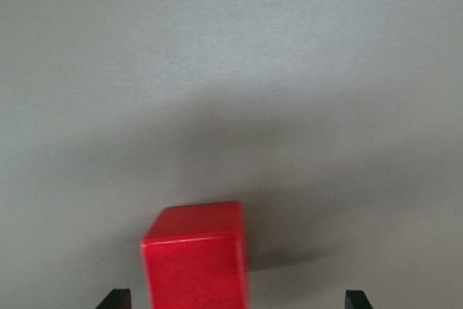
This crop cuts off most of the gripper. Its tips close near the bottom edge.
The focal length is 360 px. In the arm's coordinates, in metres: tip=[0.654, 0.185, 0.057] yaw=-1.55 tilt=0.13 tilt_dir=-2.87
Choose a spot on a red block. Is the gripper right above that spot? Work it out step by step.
Red block: at (194, 245)
Spot straight below the gripper: (240, 266)
Offset right in the picture ≈ -0.025 m
Offset up in the picture ≈ 0.013 m
Picture right, in the arm's axes = (cos(yaw), sin(yaw)) = (cos(-1.55), sin(-1.55)) = (0.021, -1.000)
Picture up, in the arm's axes = (-sin(yaw), cos(yaw)) = (1.000, 0.021)
Move = offset right · picture right + offset up · picture up = -0.025 · (0.021, -1.000) + 0.013 · (1.000, 0.021) = (0.012, 0.025) m
Target = tip + move = (0.654, 0.185) + (0.012, 0.025) = (0.666, 0.210) m
Distance to move = √(0.012² + 0.025²) = 0.028 m
Lined up (within 0.02 m)? 0.028 ≥ 0.02, so no
